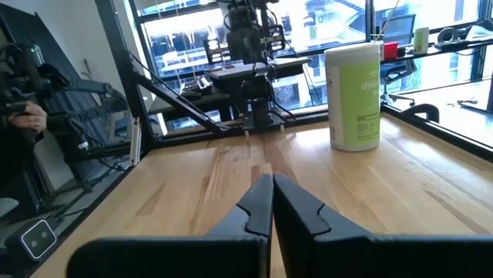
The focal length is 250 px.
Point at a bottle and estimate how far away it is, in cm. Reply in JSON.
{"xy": [351, 60], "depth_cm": 46.4}
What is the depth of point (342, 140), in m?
0.532
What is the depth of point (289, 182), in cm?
9.2
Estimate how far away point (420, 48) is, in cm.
213.5
